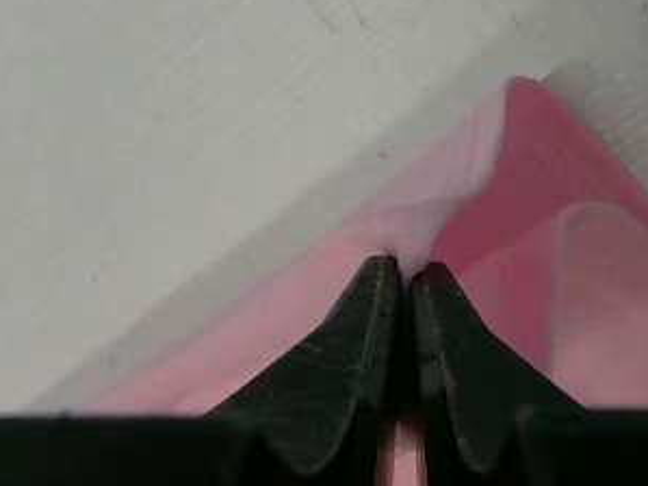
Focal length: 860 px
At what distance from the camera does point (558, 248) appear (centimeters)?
Roughly 21.1 cm.

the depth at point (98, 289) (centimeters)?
Roughly 31.3 cm.

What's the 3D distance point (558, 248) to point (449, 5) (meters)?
Roughly 0.079 m.

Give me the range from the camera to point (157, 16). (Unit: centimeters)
Roughly 29.3 cm.

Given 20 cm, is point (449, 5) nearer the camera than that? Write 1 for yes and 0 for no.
0

